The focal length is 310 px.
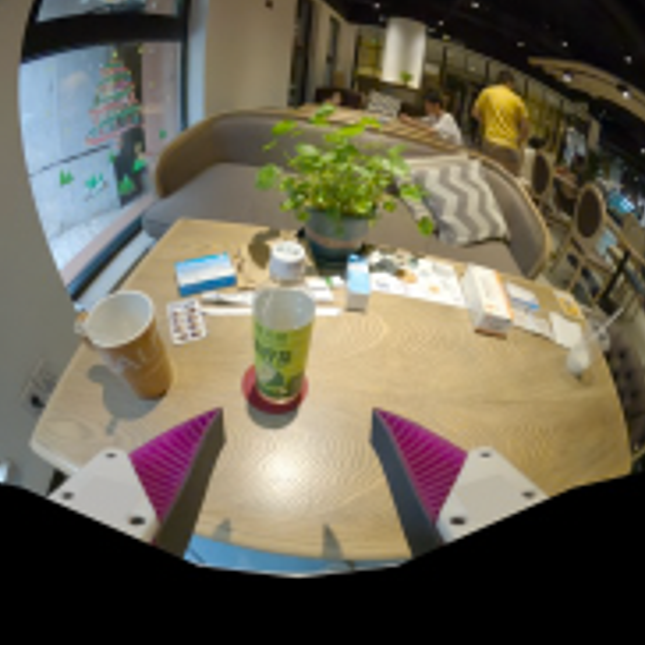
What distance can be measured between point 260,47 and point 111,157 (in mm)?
1768

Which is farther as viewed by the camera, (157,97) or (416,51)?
(416,51)

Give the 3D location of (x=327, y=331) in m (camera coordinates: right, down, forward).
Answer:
(0.009, 0.015, 0.500)

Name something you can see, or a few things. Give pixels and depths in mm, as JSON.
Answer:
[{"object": "paper cup", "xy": [129, 341], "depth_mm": 274}, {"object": "small bottle", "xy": [281, 341], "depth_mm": 289}, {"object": "wooden tabletop", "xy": [398, 398], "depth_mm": 429}, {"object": "potted plant", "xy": [341, 178], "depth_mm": 490}]

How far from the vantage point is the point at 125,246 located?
114.7 cm

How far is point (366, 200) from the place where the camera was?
1.629ft

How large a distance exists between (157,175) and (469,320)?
4.065ft

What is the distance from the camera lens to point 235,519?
0.930ft

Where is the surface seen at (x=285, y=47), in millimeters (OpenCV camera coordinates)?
(-321, -2798, 2202)

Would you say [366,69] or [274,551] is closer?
[274,551]

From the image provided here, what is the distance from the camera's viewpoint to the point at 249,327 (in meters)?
0.48

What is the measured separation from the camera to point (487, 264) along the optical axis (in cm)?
114.6

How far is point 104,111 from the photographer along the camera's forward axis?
2.550 ft

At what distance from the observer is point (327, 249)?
0.59 meters

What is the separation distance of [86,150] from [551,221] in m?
3.65

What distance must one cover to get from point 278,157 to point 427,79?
5435mm

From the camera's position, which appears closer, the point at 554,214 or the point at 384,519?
the point at 384,519

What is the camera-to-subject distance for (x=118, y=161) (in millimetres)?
1005
